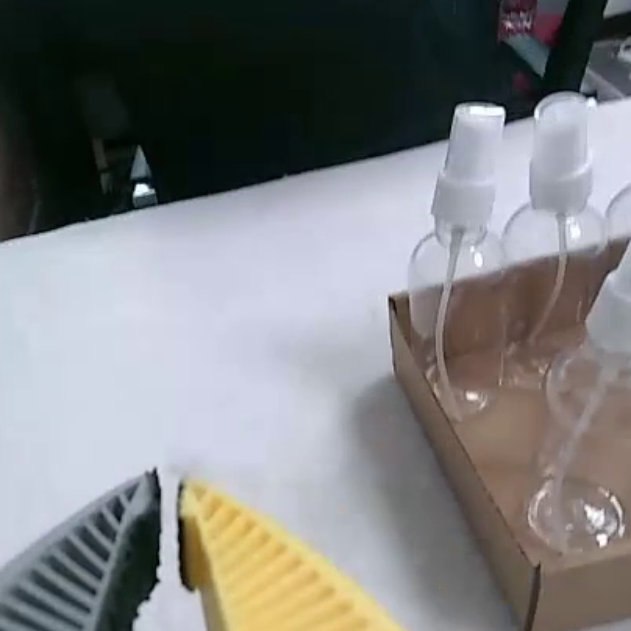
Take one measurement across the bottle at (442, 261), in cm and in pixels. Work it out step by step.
Real size: about 3.8 cm
Opposite edges: (410, 261), (503, 262)
Size in pixels = sqrt((503 - 410)^2 + (262 - 261)^2) = 93 px
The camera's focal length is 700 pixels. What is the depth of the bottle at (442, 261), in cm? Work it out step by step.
Distance = focal length * real size / size in pixels = 700 * 3.8 / 93 = 28.6 cm
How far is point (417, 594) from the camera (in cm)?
28.4
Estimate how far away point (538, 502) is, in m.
0.293
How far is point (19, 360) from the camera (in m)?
0.458
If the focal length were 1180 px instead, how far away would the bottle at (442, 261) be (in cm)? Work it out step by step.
Distance = focal length * real size / size in pixels = 1180 * 3.8 / 93 = 48.2 cm
